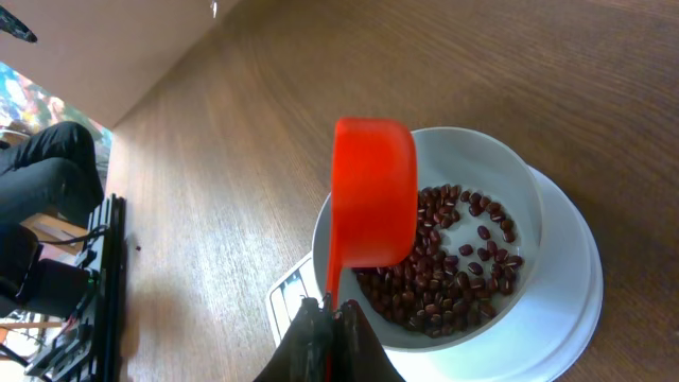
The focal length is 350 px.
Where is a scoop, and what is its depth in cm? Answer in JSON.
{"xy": [373, 189], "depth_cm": 9.5}
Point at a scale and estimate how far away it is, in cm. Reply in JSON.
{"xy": [534, 344], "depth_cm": 16.3}
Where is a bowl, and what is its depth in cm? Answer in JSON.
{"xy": [465, 159], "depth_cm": 19.7}
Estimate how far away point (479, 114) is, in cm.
29.1
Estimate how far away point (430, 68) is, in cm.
35.1
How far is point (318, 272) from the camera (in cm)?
19.3
